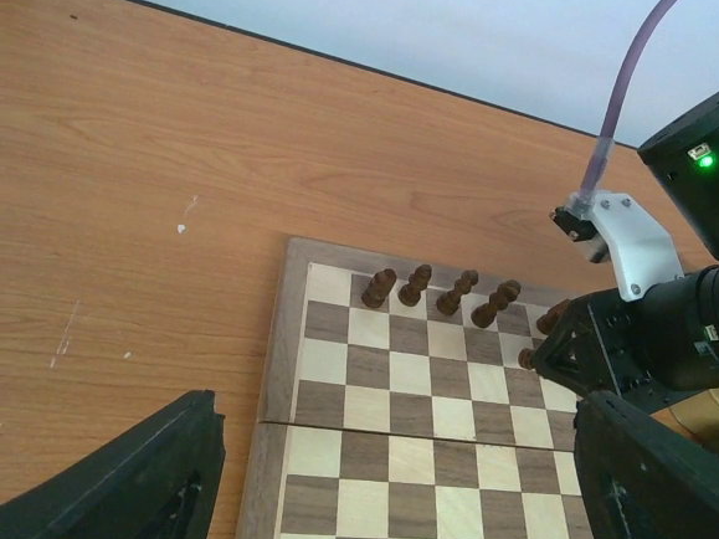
the dark brown pawn near x=381, y=282 approach depth from fingertips = 9.0 in
L/R of the dark brown pawn near x=381, y=282 w.r.t. gripper = left
